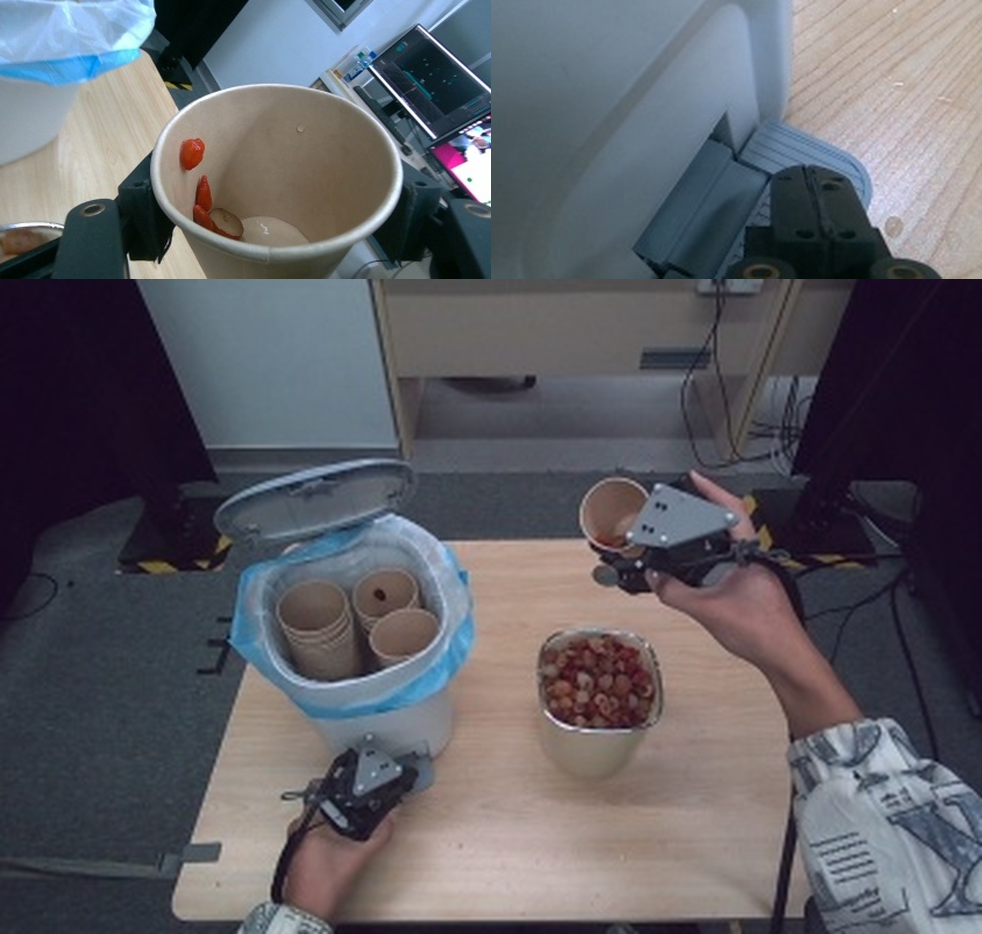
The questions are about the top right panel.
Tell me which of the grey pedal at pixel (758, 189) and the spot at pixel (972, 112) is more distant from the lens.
The spot at pixel (972, 112).

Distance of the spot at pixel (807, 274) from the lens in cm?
~7.5 centimetres.

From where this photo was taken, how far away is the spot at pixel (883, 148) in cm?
~13.5 centimetres.

